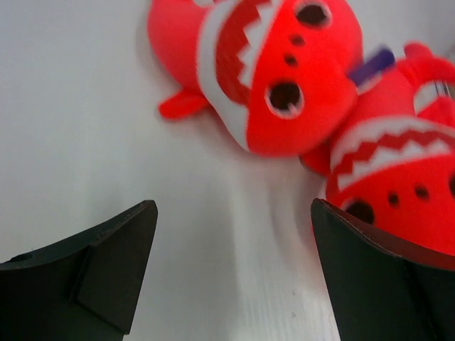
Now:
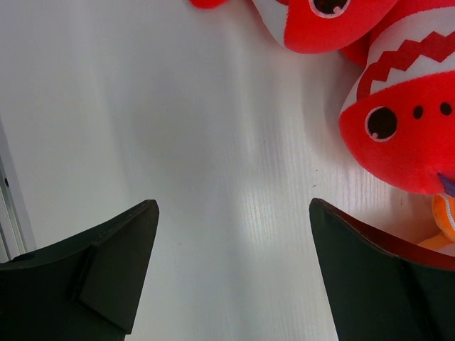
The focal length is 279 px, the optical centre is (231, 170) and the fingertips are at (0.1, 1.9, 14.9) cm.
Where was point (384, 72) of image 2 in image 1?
[348, 167]
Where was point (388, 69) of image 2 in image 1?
[352, 164]
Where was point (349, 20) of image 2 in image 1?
[306, 122]
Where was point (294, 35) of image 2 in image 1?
[255, 135]
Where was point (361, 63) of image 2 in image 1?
[325, 171]
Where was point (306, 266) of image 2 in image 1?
out of view
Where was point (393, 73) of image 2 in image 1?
[357, 167]
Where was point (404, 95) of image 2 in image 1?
[374, 184]
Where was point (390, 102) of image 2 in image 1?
[362, 193]
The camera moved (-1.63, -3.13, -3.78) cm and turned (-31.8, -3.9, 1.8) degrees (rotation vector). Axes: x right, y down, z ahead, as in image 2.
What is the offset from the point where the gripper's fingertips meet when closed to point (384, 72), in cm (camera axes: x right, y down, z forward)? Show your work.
Same point in image 1: (348, 167)
Lens distortion: small
Corrected for the turn = (348, 167) rotated by (31.8, 3.9, -1.8) degrees = (394, -16)
Parallax in y = -16 - 72 = -88 px
Pixels from centre = -16 - 170 = -186 px
Depth = (focal length · move down - pixels from centre · move ahead) / parallax = (279 · (-3.13) - (-186) · (-3.78)) / (-88) = (-873.27 - 703.08) / (-88) = -1576.35 / (-88) = 17.9 cm
Right of the camera ≈ 9.9 cm
Down from the camera ≈ -6.5 cm
Offset = (right, down, depth) - fingertips = (9.9, -6.5, 17.9) - (0.1, 1.9, 14.9) = (9.8, -8.4, 3.0) cm
Between the fingers? no
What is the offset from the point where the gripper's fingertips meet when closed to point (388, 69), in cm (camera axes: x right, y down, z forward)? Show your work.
Same point in image 1: (352, 164)
Lens distortion: small
Corrected for the turn = (352, 164) rotated by (31.8, 3.9, -1.8) degrees = (400, -21)
Parallax in y = -21 - 69 = -90 px
Pixels from centre = -21 - 170 = -191 px
Depth = (focal length · move down - pixels from centre · move ahead) / parallax = (279 · (-3.13) - (-191) · (-3.78)) / (-90) = (-873.27 - 721.98) / (-90) = -1595.25 / (-90) = 17.7 cm
Right of the camera ≈ 10.1 cm
Down from the camera ≈ -6.6 cm
Offset = (right, down, depth) - fingertips = (10.1, -6.6, 17.7) - (0.1, 1.9, 14.9) = (10.0, -8.5, 2.8) cm
Between the fingers? no
